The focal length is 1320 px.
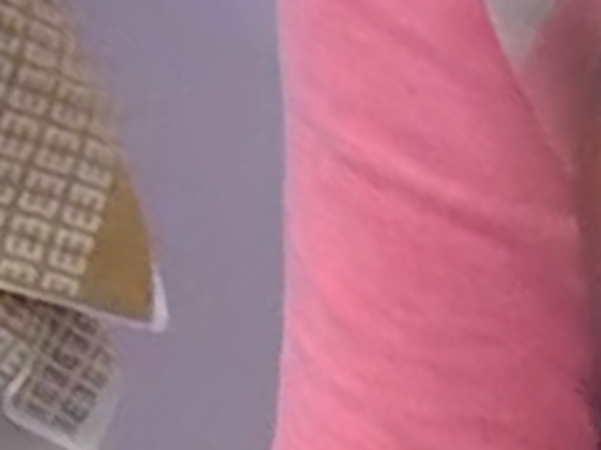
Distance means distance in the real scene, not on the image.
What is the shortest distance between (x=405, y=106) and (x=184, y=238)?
33.35 inches

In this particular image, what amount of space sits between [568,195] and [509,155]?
1.3 cm

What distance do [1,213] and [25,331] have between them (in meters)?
0.112

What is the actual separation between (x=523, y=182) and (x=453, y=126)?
0.055ft

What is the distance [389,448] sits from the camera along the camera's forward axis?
292 mm

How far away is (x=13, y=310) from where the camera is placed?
3.325ft

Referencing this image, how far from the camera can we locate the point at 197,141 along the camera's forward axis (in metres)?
1.116

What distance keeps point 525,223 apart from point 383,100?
0.037 m

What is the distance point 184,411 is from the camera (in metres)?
1.222

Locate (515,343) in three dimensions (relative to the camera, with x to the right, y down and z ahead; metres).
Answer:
(0.044, 0.024, 0.273)

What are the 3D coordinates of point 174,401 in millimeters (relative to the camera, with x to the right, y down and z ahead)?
(-116, 162, 1208)

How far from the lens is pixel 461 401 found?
282 mm

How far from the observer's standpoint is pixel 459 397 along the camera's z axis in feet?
0.923

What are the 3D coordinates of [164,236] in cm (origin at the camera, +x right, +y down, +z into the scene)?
(-11.1, 0.9, 106.9)

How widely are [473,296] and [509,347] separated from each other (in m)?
0.015

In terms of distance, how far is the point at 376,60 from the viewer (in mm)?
258

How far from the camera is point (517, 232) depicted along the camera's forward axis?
25.6 cm

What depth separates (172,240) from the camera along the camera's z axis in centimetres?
108.0
